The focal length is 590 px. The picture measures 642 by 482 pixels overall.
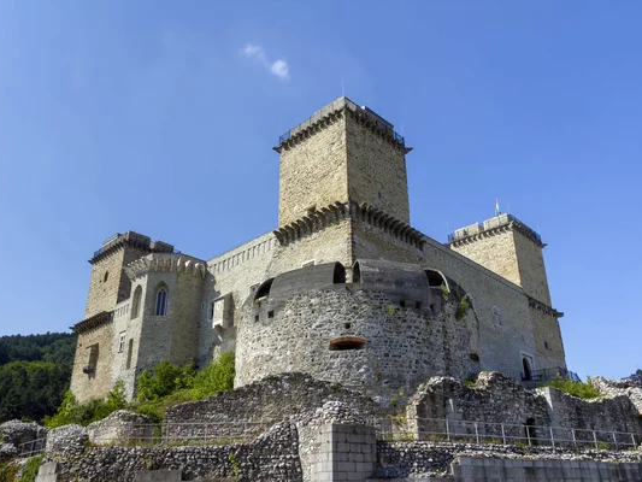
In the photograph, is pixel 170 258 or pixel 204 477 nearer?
pixel 204 477

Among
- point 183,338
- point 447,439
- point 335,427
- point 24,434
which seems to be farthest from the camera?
point 183,338

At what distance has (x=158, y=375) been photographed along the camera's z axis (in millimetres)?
32722

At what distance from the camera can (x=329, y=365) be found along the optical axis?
19624 millimetres

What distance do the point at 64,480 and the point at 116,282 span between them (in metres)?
30.4

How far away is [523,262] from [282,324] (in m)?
30.2

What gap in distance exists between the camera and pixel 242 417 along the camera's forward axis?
17.4 meters

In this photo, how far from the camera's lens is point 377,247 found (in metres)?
28.5

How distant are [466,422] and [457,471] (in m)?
3.34

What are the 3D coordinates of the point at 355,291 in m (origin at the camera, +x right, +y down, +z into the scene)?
(1.23, 1.75, 20.65)

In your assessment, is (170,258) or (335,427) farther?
(170,258)

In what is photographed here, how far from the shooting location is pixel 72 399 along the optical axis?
3934cm

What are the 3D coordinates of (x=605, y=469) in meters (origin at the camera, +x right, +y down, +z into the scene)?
(7.78, 6.25, 16.07)

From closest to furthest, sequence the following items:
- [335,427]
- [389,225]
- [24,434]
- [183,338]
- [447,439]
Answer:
[335,427]
[447,439]
[24,434]
[389,225]
[183,338]

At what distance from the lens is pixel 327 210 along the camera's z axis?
93.1 feet

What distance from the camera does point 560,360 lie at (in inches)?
1744

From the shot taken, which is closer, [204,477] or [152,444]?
[204,477]

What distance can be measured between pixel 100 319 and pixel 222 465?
3067 centimetres

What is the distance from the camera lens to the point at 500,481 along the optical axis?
1358 centimetres

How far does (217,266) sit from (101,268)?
511 inches

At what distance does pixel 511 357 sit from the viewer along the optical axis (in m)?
37.9

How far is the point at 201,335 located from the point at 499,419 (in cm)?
2231

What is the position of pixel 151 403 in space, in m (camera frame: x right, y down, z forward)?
(-8.16, 7.78, 28.36)
